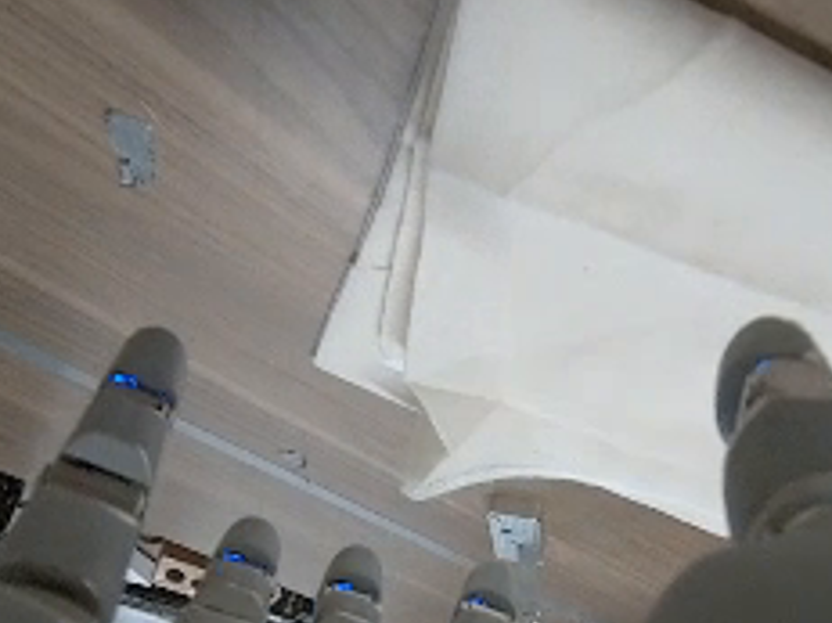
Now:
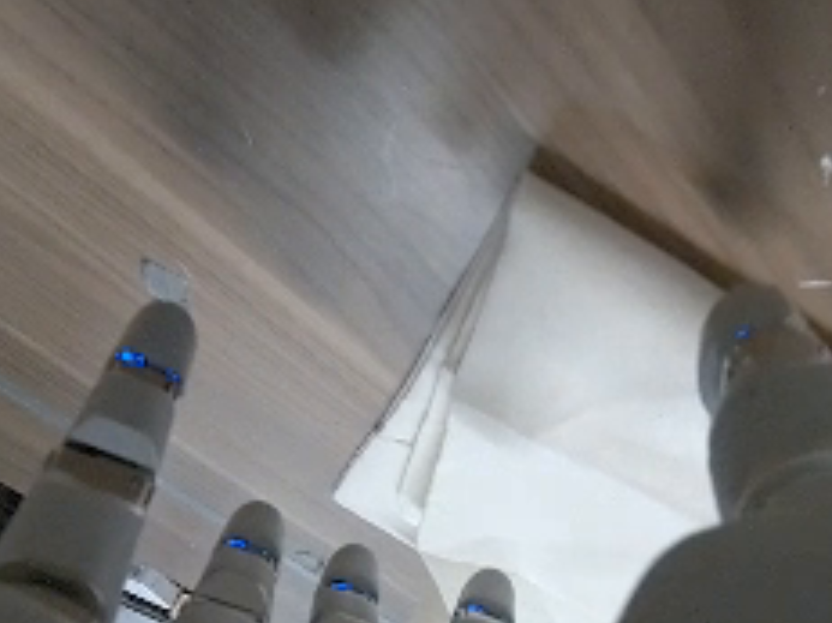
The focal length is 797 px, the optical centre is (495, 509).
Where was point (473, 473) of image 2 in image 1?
[451, 280]
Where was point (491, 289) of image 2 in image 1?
[458, 24]
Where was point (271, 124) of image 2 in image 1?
out of view
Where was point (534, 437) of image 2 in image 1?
[510, 194]
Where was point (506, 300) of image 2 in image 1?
[472, 33]
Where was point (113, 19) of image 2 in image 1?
out of view
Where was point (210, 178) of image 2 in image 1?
out of view
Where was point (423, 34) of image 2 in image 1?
out of view
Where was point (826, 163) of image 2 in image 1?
out of view
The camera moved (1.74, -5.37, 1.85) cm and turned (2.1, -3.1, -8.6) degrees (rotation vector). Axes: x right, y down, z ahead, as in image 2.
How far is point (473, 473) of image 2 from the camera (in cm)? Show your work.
Same point in image 1: (451, 280)
Lens distortion: small, but non-square pixels can throw off triangulation
Estimated depth ≈ 25.3 cm
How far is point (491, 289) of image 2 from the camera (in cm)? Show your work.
Same point in image 1: (458, 24)
Lens distortion: small, but non-square pixels can throw off triangulation
Estimated depth ≈ 17.2 cm
